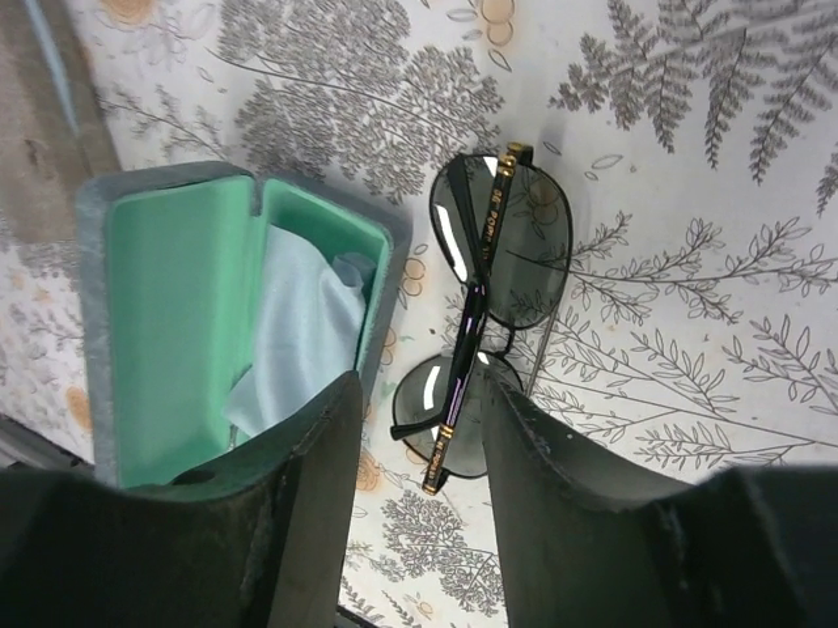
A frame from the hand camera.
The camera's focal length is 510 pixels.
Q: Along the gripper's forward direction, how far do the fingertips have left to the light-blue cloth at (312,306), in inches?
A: 2.4 in.
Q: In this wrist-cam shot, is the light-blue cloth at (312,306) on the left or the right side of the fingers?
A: Left.
